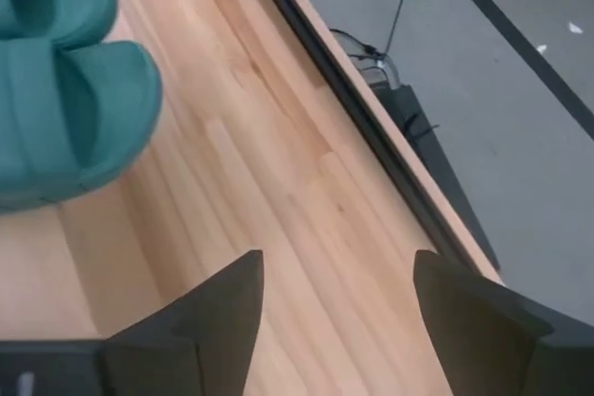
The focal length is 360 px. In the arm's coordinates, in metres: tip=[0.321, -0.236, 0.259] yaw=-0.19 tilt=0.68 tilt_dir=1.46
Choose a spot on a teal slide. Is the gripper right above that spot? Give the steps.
Teal slide: at (61, 108)
Spot straight below the gripper: (335, 303)
Gap right in the image: about -0.167 m
Gap up in the image: about 0.103 m
Image right, in the arm's axes = (cos(yaw), sin(yaw)) = (cos(-0.19), sin(-0.19)) = (0.982, -0.189)
Image up, in the arm's axes = (-sin(yaw), cos(yaw)) = (0.189, 0.982)
Move = gap right * image right + gap up * image up = -0.167 * (0.982, -0.189) + 0.103 * (0.189, 0.982) = (-0.145, 0.133) m
Target = tip + move = (0.321, -0.236) + (-0.145, 0.133) = (0.176, -0.103) m
Length of the move = sqrt((-0.145)^2 + 0.133^2) = 0.197 m
Lined up (within 0.02 m)? 0.197 >= 0.02, so no
